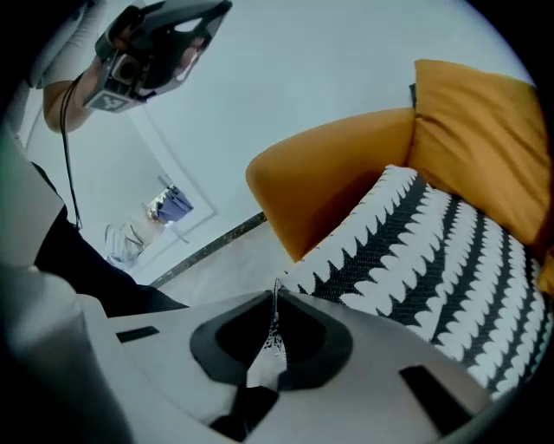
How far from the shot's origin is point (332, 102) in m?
0.777

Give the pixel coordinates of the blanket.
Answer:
(434, 252)

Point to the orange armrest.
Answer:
(338, 173)

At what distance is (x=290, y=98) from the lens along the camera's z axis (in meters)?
0.726
